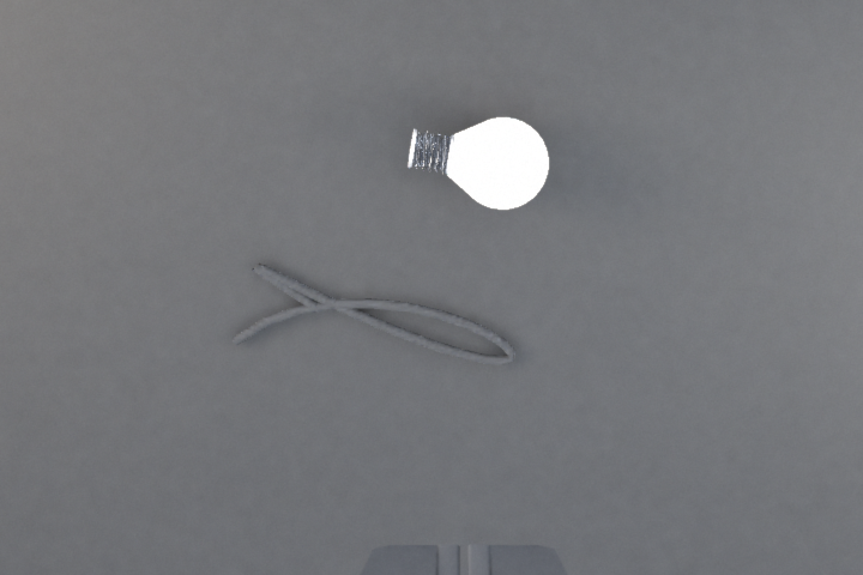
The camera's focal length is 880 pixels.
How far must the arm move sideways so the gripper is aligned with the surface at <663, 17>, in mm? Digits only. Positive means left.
-84
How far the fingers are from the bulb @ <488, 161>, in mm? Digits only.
263
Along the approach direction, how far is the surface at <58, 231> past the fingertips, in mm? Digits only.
291
